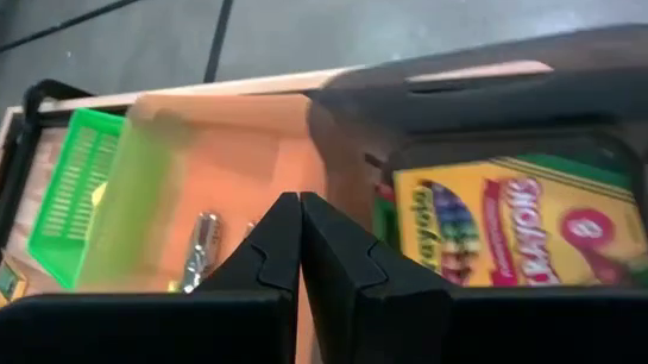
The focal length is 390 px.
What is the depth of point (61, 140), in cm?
53.0
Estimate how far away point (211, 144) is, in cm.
34.2
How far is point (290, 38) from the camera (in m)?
1.45
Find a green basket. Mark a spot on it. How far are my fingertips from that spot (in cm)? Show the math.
Where the fingertips would meet: at (306, 215), depth ≈ 10.9 cm
Green basket: at (60, 238), depth ≈ 40.0 cm
Forward = object depth - fingertip depth = 40.0 - 10.9 = 29.1 cm
Right of the fingertips ≈ -22.7 cm
Down from the fingertips ≈ 7.4 cm
Distance = sqrt(forward^2 + right^2 + down^2) = sqrt(29.1^2 + (-22.7)^2 + 7.4^2) = 37.6 cm
